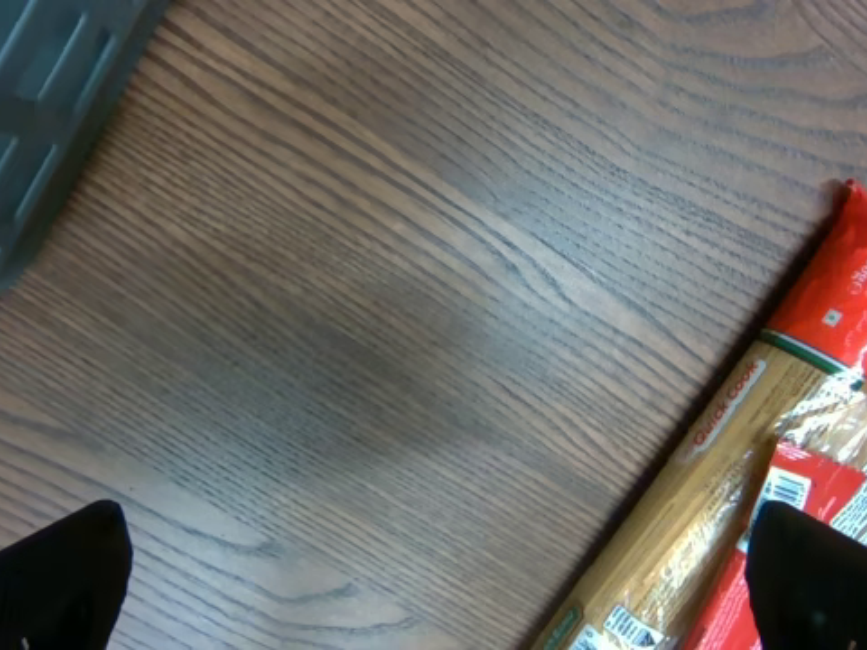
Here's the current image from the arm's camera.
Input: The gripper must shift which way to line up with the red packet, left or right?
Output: Confirmed: right.
